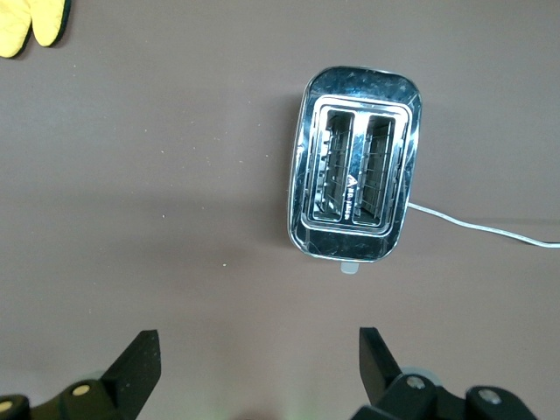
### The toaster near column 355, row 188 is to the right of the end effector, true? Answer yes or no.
yes

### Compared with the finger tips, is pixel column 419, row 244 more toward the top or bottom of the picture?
top

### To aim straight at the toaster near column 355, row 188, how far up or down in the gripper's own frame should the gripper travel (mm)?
57 up

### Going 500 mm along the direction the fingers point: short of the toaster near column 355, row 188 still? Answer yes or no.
no

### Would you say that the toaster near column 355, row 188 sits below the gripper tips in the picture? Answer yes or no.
no

